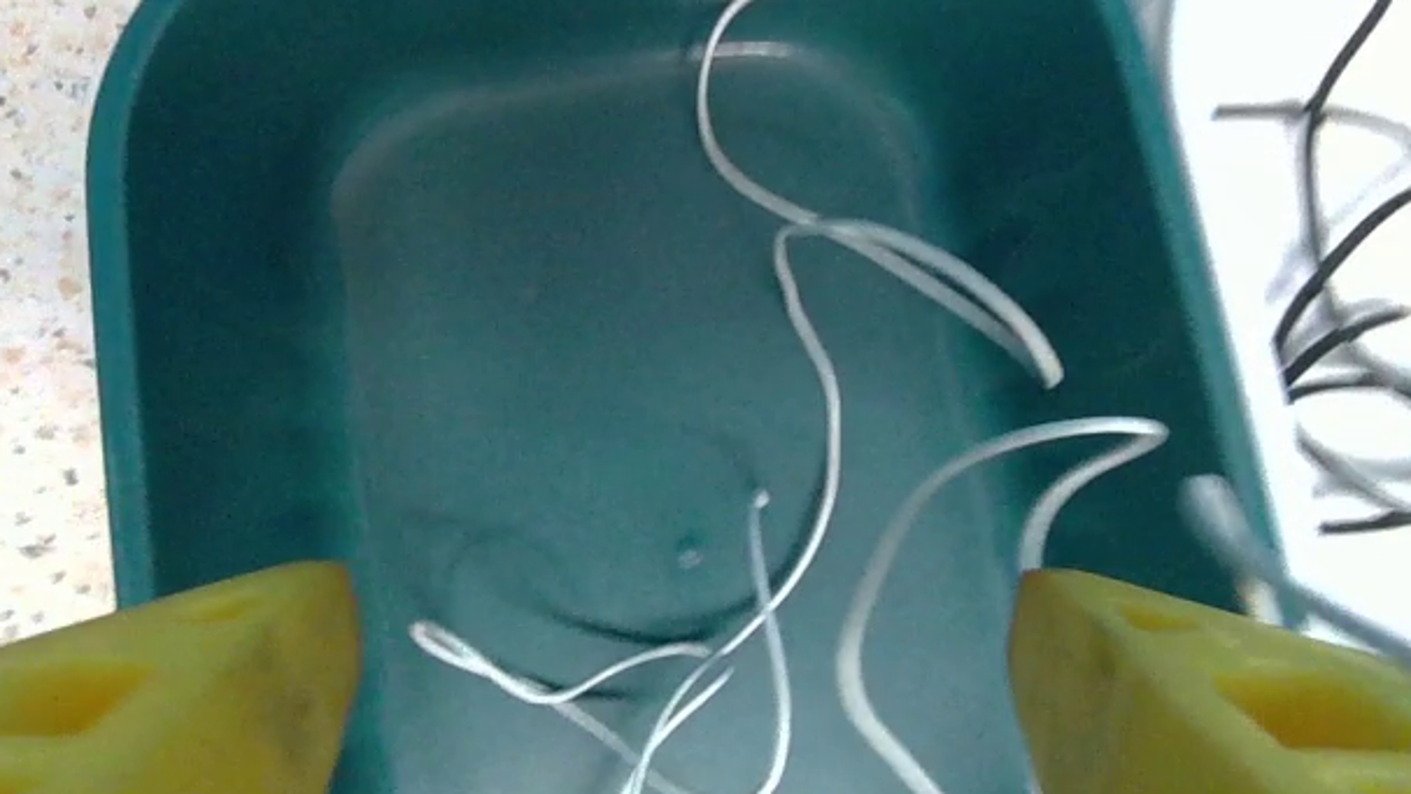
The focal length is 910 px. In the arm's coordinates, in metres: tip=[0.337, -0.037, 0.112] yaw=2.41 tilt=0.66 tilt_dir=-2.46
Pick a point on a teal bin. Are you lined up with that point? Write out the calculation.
Teal bin: at (443, 329)
Going straight down, the gripper lands at: (625, 532)
Offset right in the picture ≈ -0.039 m
Offset up in the picture ≈ 0.042 m
Picture right, in the arm's axes = (cos(yaw), sin(yaw)) = (cos(2.41), sin(2.41)) = (-0.744, 0.668)
Picture up, in the arm's axes = (-sin(yaw), cos(yaw)) = (-0.668, -0.744)
Move = offset right × picture right + offset up × picture up = -0.039 × (-0.744, 0.668) + 0.042 × (-0.668, -0.744) = (0.001, -0.057) m
Goal = tip + move = (0.337, -0.037) + (0.001, -0.057) = (0.338, -0.094) m
Distance to move = √(0.001² + (-0.057)²) = 0.057 m
Lined up (within 0.02 m)? 0.057 ≥ 0.02, so no
